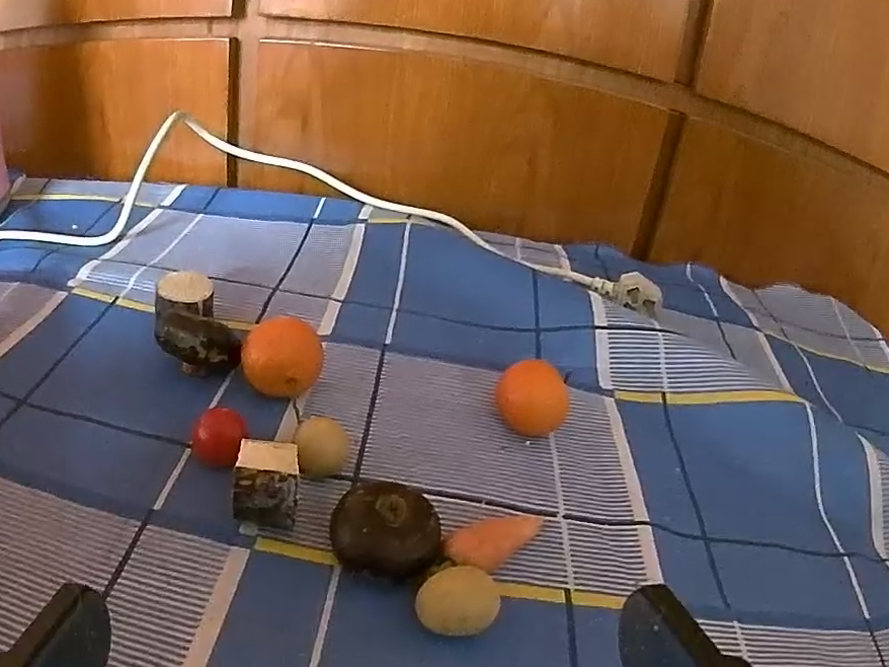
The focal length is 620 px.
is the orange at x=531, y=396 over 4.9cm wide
No.
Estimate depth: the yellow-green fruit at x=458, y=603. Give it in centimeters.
Around 20.3cm.
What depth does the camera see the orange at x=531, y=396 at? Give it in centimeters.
Around 29.5cm.
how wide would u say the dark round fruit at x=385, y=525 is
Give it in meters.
Around 0.042m.
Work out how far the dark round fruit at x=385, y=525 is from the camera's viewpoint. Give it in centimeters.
Around 22.5cm.
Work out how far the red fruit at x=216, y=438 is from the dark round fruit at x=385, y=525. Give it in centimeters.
Around 8.5cm.
